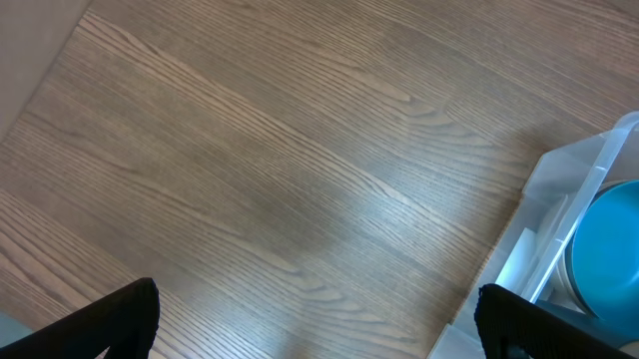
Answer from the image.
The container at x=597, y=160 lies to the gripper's right.
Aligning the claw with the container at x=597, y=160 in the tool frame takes 27.1 centimeters right and 4.8 centimeters down.
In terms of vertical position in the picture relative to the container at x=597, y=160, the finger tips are further down.
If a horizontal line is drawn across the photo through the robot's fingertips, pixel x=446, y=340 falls below it.
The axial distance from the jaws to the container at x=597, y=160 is 22.1 centimeters.
